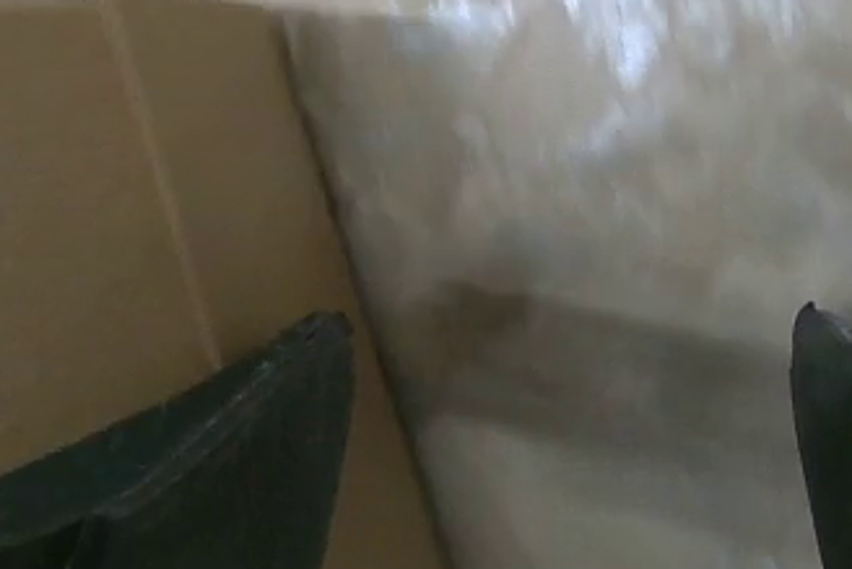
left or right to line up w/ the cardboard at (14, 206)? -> left
